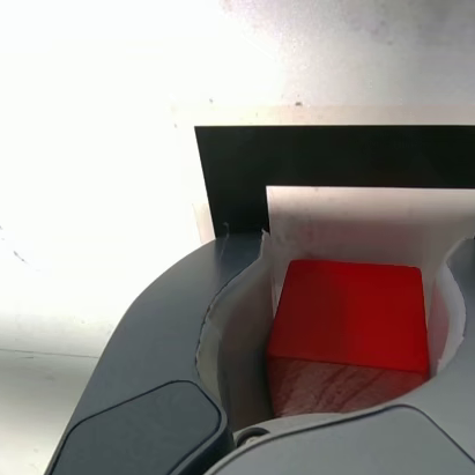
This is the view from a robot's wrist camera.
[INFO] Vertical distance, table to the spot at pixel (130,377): 71 millimetres
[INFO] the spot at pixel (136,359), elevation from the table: 67 millimetres
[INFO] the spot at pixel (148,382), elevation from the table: 72 millimetres
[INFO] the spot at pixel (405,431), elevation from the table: 80 millimetres
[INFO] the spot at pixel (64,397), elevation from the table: 0 millimetres
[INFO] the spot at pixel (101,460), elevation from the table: 86 millimetres
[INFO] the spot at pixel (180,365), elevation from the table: 68 millimetres
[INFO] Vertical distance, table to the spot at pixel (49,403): 0 millimetres
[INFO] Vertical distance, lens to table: 111 millimetres
